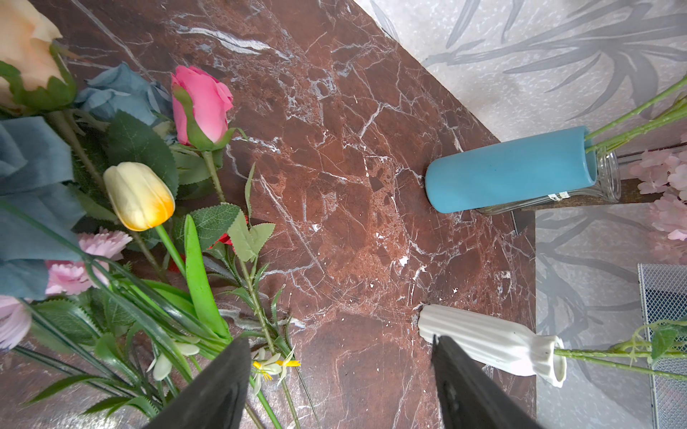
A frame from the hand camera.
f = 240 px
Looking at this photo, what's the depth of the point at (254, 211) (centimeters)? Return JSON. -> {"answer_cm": 27.8}
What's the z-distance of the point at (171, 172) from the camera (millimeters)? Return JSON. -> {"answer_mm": 185}
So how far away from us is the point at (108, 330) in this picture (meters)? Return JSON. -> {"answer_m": 0.168}
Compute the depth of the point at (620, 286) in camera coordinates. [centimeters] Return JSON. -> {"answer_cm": 62.9}
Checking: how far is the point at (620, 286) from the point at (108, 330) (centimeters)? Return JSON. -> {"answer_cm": 101.4}
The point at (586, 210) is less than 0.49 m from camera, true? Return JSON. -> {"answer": false}
